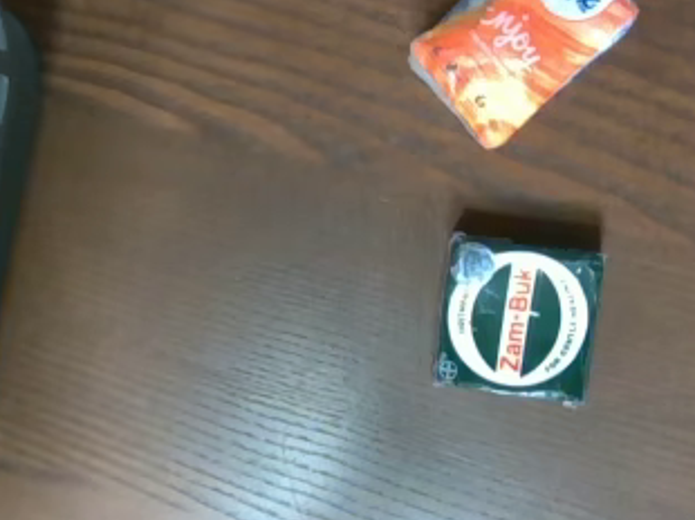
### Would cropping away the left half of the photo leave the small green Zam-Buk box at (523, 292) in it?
yes

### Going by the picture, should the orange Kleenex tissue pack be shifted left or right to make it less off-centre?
left

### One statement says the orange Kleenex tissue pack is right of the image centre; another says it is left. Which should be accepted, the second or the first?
the first

